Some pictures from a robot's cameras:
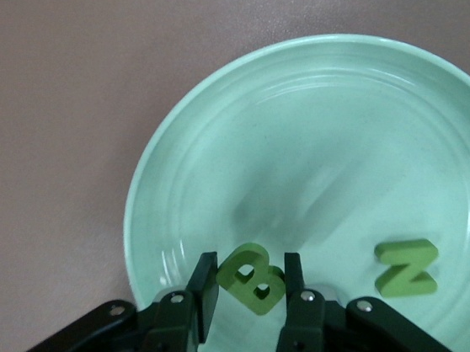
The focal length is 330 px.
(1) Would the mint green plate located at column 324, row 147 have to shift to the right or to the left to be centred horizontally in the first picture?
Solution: Left
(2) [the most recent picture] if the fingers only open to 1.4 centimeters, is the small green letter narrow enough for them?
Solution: Nope
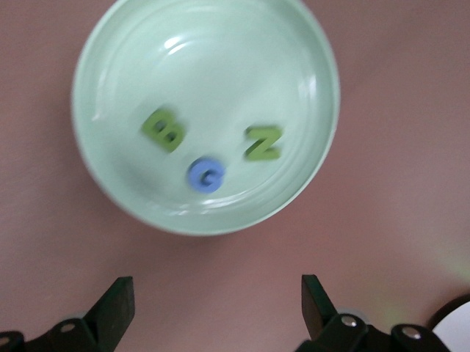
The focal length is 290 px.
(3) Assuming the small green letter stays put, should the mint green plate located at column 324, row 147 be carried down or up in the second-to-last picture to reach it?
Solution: Down
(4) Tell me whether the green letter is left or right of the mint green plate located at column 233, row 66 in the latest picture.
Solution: Left
